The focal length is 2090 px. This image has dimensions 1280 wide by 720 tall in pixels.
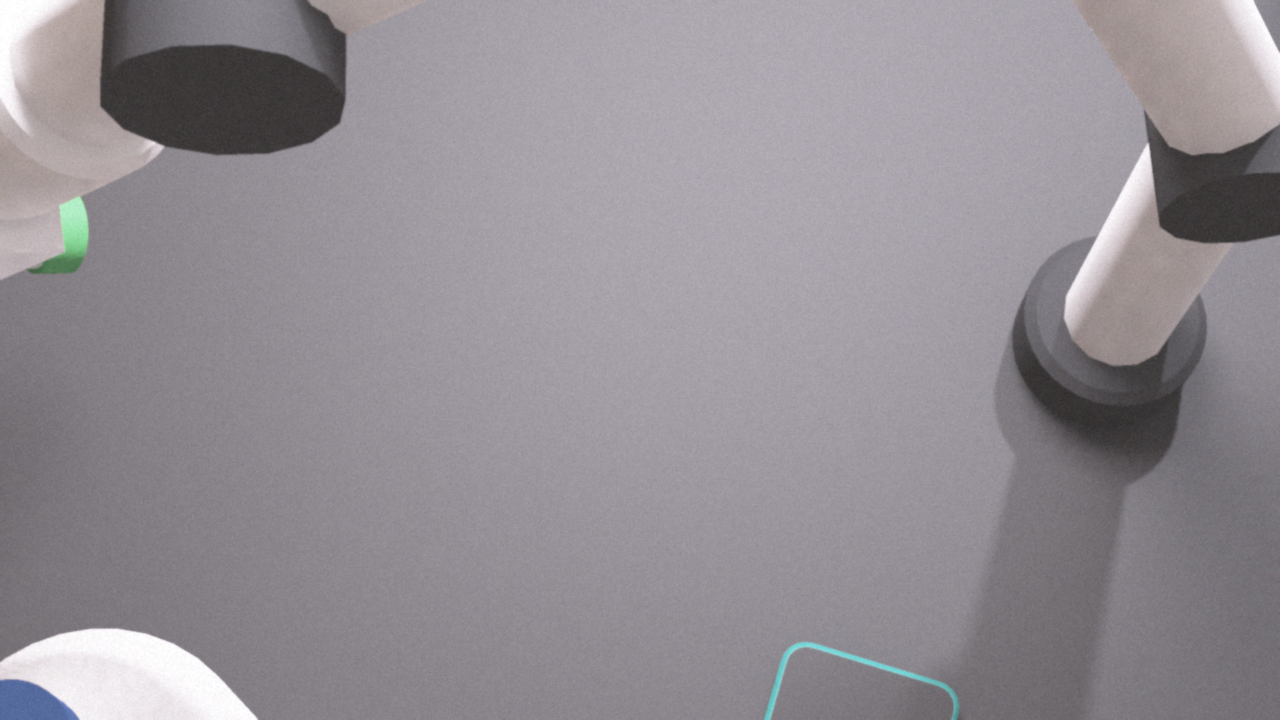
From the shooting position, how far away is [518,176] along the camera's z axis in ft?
2.81

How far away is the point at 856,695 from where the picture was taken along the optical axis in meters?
0.78

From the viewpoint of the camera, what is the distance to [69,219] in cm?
72.6

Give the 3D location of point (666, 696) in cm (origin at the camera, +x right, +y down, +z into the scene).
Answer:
(1.0, 12.6, 78.4)

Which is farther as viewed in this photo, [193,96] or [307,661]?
[307,661]

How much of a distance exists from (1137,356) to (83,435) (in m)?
0.41

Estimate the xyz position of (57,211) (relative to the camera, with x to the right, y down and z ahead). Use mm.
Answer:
(-159, -41, 571)

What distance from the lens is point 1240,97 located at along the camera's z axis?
59.1cm

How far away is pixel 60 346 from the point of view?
83.0 centimetres

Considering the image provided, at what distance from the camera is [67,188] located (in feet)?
1.73

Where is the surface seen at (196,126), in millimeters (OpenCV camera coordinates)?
(-99, -52, 469)

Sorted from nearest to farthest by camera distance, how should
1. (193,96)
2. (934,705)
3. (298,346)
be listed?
(193,96) < (934,705) < (298,346)

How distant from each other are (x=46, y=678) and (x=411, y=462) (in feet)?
1.02

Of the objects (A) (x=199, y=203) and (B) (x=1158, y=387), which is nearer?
(B) (x=1158, y=387)

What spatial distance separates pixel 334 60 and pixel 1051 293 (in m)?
0.42

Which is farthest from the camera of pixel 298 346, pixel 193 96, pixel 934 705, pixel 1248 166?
pixel 298 346

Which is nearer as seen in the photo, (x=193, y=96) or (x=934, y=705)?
(x=193, y=96)

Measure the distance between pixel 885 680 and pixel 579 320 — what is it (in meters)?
0.19

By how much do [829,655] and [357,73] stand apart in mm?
311

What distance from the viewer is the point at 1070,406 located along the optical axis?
80.6cm

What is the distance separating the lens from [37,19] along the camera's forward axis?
1.635 feet

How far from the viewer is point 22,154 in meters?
0.51

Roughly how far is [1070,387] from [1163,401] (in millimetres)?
39
